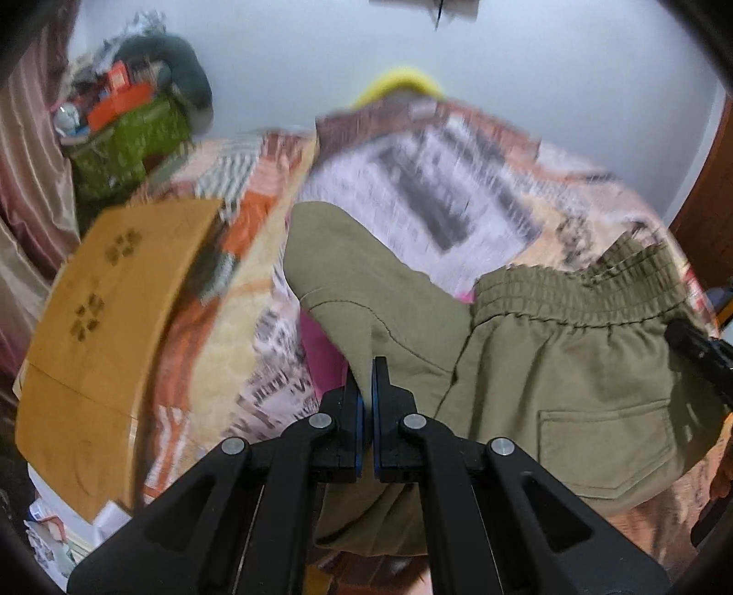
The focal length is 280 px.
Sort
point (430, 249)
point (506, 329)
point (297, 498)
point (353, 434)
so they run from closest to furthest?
point (297, 498) → point (353, 434) → point (506, 329) → point (430, 249)

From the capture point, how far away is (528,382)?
154mm

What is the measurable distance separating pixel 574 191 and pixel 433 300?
0.36 metres

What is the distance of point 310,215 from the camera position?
0.476 feet

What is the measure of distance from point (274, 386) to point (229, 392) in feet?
0.11

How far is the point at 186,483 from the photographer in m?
0.05

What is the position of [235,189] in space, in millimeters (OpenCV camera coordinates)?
(-264, -210, 487)

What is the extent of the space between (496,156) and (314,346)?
0.33 metres

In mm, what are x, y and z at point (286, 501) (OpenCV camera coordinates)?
(-18, 45, 47)

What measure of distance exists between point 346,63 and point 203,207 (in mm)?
915

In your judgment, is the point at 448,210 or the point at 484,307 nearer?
the point at 484,307

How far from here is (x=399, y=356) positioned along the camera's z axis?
0.479 ft

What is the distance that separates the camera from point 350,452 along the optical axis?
7.0cm

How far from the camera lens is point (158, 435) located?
0.20 meters

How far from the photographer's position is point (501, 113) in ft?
3.12

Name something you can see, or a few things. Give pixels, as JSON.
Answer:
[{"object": "flat cardboard sheet", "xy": [110, 329]}]

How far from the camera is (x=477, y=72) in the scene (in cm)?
81.6

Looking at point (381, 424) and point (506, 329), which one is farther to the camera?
point (506, 329)
